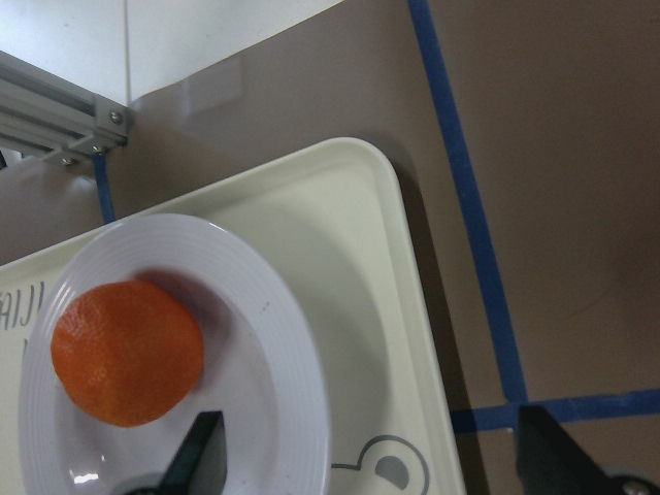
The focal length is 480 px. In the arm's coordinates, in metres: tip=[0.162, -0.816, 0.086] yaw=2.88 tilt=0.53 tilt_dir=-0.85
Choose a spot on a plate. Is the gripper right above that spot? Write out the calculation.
Plate: at (262, 375)
Spot straight below the gripper: (428, 397)
Gap right in the picture ~ -0.095 m
Gap up in the picture ~ 0.009 m
Picture right, in the arm's axes = (cos(yaw), sin(yaw)) = (cos(2.88), sin(2.88)) = (-0.966, 0.259)
Picture up, in the arm's axes = (-sin(yaw), cos(yaw)) = (-0.259, -0.966)
Move = gap right * picture right + gap up * picture up = -0.095 * (-0.966, 0.259) + 0.009 * (-0.259, -0.966) = (0.089, -0.033) m
Target = tip + move = (0.162, -0.816) + (0.089, -0.033) = (0.251, -0.849) m
Length of the move = sqrt(0.089**2 + (-0.033)**2) = 0.095 m
Lined up (within 0.02 m)? 0.095 >= 0.02, so no
